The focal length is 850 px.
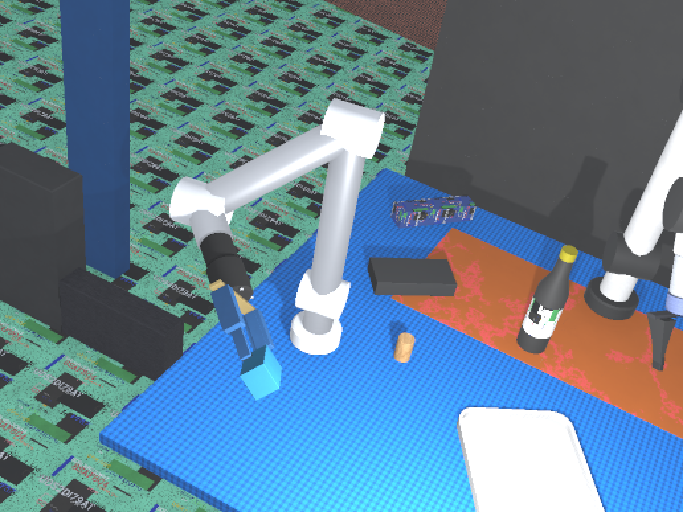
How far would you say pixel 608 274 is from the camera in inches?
68.20

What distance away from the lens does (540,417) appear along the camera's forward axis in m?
1.480

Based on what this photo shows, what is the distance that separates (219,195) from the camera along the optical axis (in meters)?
1.288

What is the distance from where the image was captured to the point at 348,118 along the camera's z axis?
1.244 metres

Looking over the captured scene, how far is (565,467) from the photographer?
4.591 ft

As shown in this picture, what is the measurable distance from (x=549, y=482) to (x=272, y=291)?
2.068 feet

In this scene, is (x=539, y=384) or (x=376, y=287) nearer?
(x=539, y=384)

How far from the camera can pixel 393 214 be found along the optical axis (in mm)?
1900

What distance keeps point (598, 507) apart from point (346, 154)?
690mm

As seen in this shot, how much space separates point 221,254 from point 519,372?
0.646m

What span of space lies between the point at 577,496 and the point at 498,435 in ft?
0.541

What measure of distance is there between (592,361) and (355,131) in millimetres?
721

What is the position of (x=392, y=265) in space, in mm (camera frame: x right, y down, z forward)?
(103, 19, 1717)

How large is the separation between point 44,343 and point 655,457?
1.972 m

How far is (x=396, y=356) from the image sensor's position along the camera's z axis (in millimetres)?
1543

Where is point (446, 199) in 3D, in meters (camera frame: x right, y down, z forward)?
(0.240, -0.130, 1.936)

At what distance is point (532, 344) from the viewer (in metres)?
1.607

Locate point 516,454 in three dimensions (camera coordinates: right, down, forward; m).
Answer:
(0.296, 0.335, 1.406)

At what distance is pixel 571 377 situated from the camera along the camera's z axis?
62.30 inches
